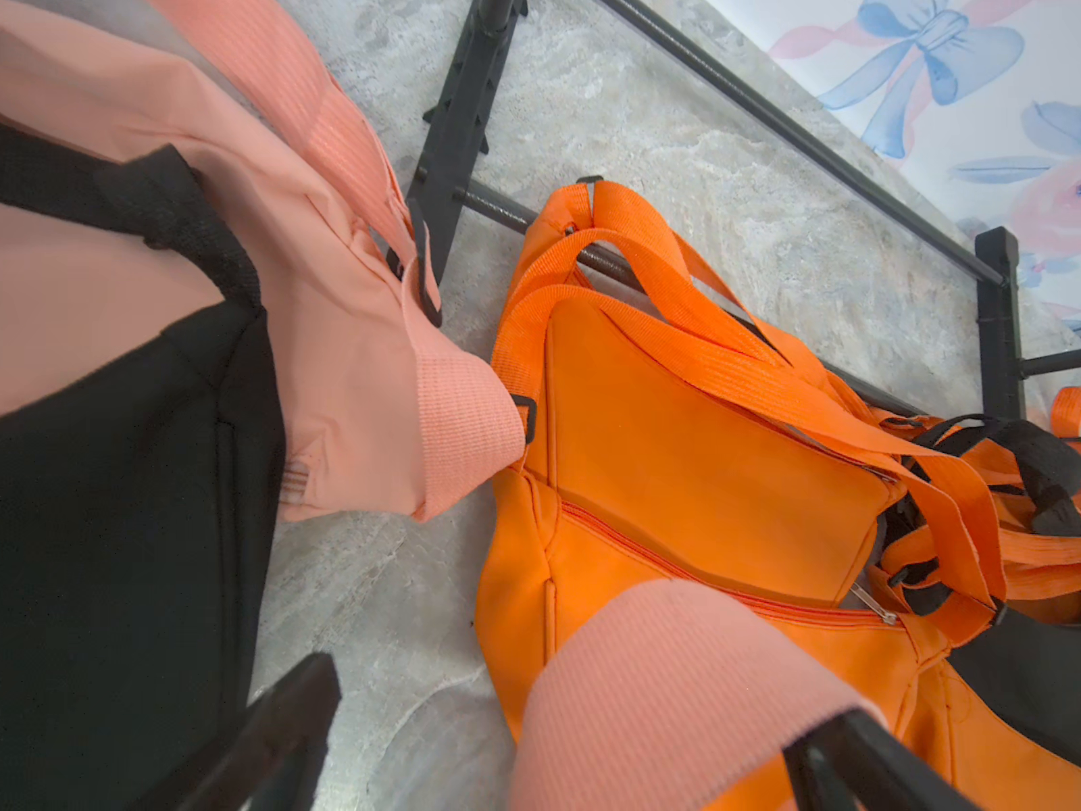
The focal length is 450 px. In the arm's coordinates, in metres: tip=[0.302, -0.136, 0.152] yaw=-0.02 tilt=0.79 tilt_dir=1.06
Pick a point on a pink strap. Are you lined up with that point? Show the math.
Pink strap: pixel (242, 35)
Going straight down, the gripper lands at: (432, 583)
Offset right in the picture ≈ -0.098 m
Offset up in the picture ≈ 0.226 m
Picture right, in the arm's axes = (cos(yaw), sin(yaw)) = (cos(-0.02), sin(-0.02)) = (1.000, -0.020)
Picture up, in the arm's axes = (-sin(yaw), cos(yaw)) = (0.020, 1.000)
Move = offset right * picture right + offset up * picture up = -0.098 * (1.000, -0.020) + 0.226 * (0.020, 1.000) = (-0.093, 0.228) m
Goal = tip + move = (0.302, -0.136) + (-0.093, 0.228) = (0.209, 0.092) m
Length of the move = sqrt((-0.093)^2 + 0.228^2) = 0.246 m
Lined up (within 0.02 m)? 0.246 >= 0.02, so no
